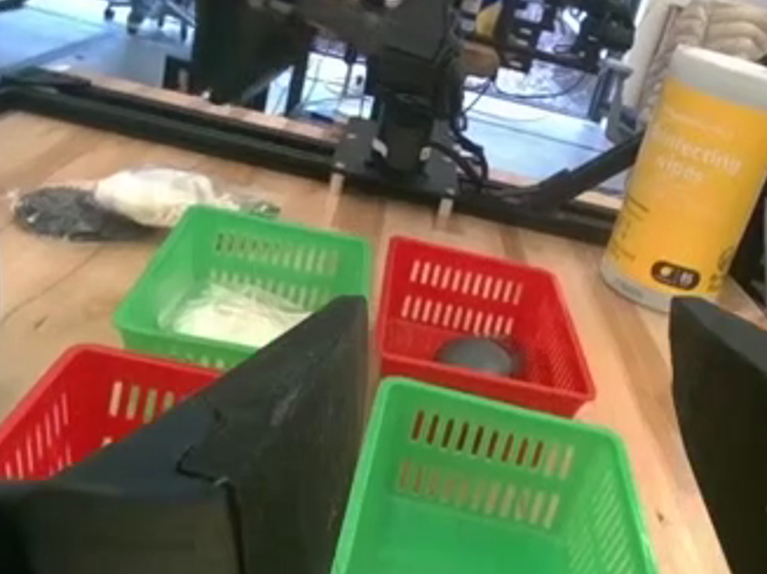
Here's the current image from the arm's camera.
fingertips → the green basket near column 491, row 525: 27.7 centimeters.
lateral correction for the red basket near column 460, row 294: Left.
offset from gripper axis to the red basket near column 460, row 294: Left 1.3 centimeters, down 18.0 centimeters.
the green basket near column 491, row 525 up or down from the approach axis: Down.
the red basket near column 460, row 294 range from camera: 51.2 centimeters.
